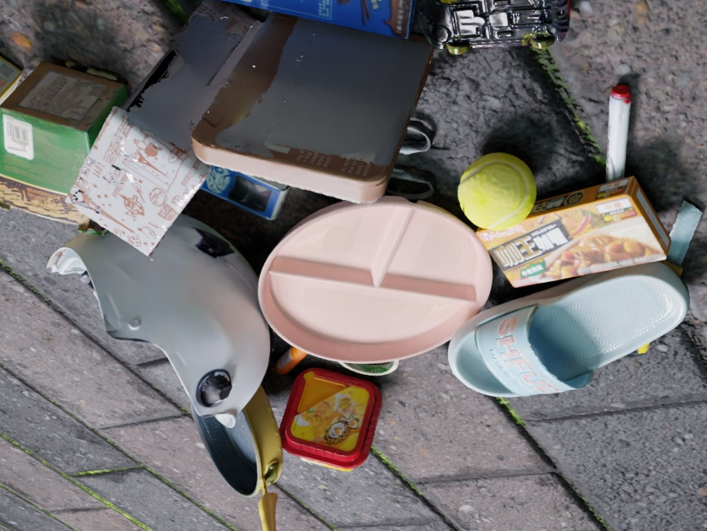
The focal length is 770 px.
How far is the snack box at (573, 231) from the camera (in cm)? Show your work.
Endpoints: (490, 255), (657, 213)
Physical size ≈ 15.1 cm
Size in the image = √((657 − 490)² + (255 − 213)²) = 172 px
Distance = focal length × physical size ÷ size in the image = 770 × 15.1 ÷ 172 = 67.6 cm
